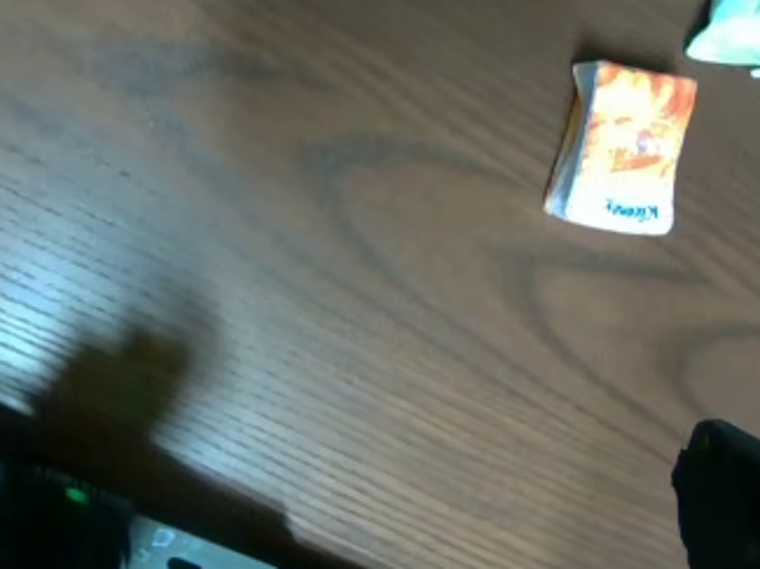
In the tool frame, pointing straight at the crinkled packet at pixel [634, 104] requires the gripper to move down.
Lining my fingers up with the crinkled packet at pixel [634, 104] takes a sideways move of 14.5 centimeters right.
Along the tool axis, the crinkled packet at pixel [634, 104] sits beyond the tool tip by 24.8 centimeters.
